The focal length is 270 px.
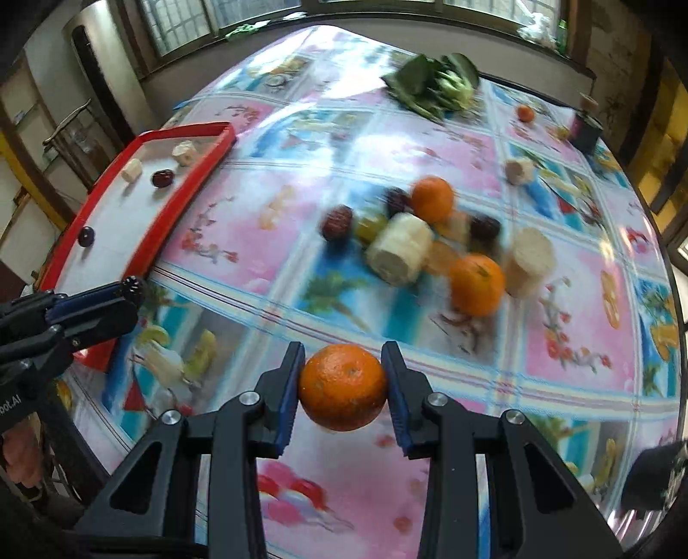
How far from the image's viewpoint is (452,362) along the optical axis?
13.7cm

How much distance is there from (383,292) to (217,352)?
0.372 feet

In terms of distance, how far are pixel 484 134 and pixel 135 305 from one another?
14.41 inches

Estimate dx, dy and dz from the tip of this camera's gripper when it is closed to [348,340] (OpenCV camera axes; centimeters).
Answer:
(0.3, -0.3, 2.1)

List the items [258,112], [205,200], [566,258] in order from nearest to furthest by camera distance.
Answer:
[566,258] < [205,200] < [258,112]

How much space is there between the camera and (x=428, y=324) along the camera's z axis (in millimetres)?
150

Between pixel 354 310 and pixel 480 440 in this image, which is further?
pixel 354 310

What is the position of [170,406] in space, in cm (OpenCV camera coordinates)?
(-11.4, 8.2, 13.5)

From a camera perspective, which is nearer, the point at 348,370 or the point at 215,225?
the point at 348,370

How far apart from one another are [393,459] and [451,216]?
172 millimetres

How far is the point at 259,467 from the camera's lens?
0.12m

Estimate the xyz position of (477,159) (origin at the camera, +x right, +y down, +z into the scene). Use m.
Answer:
(0.138, -0.126, 0.222)

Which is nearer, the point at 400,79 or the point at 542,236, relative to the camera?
the point at 542,236

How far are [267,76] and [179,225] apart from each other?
301 mm

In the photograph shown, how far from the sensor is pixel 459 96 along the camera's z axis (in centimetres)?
25.6

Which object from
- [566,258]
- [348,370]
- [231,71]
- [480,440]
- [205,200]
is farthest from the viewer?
[231,71]

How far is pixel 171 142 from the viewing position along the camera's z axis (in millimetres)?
281

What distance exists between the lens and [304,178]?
225 millimetres

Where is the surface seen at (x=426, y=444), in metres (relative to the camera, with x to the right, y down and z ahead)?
(0.025, 0.047, 0.063)

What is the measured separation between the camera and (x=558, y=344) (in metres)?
0.13

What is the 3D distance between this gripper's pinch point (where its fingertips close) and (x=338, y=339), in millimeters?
23

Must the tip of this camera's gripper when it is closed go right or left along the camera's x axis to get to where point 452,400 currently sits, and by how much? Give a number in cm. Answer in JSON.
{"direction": "right", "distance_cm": 3.5}

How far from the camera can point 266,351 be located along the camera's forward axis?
0.496 feet

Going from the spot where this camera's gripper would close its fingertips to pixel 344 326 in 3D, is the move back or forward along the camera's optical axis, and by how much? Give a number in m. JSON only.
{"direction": "forward", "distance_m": 0.026}

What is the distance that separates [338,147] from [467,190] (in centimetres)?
13.4

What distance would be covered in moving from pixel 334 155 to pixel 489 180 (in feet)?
0.50

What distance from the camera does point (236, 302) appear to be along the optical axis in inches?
6.69
